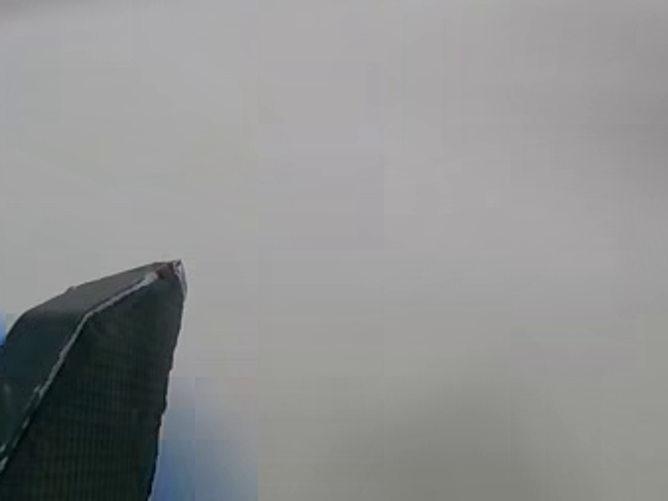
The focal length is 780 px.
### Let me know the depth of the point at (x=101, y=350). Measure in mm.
About 78 mm.

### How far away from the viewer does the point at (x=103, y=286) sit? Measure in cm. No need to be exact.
About 9 cm.

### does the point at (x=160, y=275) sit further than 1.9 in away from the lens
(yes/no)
Yes.

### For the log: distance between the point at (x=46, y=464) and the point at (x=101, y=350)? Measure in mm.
About 14 mm.

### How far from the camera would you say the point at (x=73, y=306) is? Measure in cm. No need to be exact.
About 8 cm.

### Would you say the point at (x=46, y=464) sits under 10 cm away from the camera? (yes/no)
Yes.

